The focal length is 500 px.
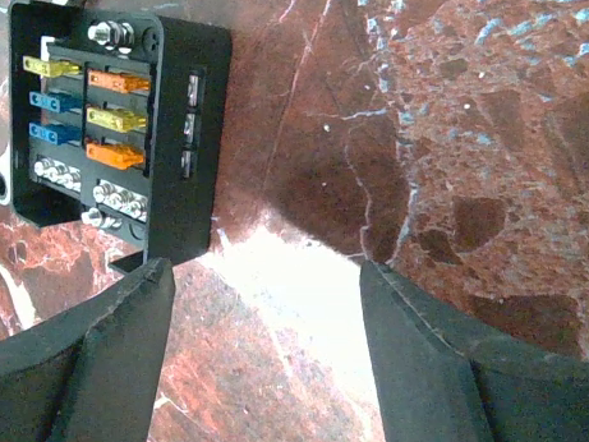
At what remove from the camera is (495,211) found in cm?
13.5

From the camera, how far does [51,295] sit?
0.861ft

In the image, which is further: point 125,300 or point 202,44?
point 202,44

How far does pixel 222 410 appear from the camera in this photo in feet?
0.680

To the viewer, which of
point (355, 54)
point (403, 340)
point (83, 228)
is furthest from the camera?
point (83, 228)

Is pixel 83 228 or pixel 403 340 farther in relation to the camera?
pixel 83 228

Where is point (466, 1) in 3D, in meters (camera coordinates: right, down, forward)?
(0.044, -0.056, 0.128)

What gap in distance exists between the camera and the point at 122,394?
97 millimetres

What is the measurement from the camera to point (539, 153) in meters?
0.127

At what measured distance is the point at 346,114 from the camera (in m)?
0.152

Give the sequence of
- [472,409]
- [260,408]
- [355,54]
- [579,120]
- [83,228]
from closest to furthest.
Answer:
[472,409] → [579,120] → [355,54] → [260,408] → [83,228]

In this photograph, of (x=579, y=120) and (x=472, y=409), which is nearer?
(x=472, y=409)

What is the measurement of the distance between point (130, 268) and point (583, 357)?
0.139 m

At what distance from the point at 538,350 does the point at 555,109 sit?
67mm

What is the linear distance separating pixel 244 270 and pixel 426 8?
106 millimetres

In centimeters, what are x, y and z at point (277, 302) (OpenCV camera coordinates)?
(-0.6, 2.9, 18.1)

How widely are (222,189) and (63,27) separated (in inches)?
3.67

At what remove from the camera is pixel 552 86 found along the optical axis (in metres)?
0.122

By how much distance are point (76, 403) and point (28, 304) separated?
23.7 cm

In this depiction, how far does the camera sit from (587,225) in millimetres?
125

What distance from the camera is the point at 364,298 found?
13.9 centimetres

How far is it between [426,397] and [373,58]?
0.314 ft

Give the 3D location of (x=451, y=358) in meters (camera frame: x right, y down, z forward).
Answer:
(0.023, 0.021, 0.077)
